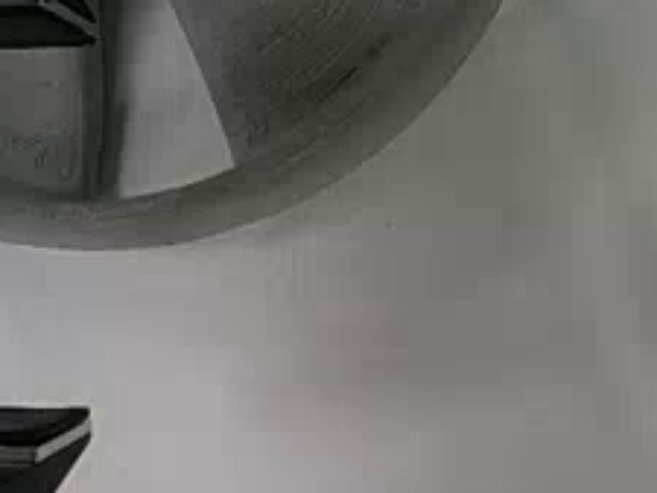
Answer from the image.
* **pixel (275,7)-pixel (179,371) closer to camera:** pixel (275,7)
* **depth to pixel (372,191):** 226 mm
* **Euclidean distance pixel (179,371) to pixel (378,313):** 78 mm
* **distance from pixel (176,193) to pixel (372,191):** 70 mm
* **pixel (602,296) camera distance:** 210 mm
* **point-to-point distance pixel (13,456)–pixel (275,7):** 150 mm
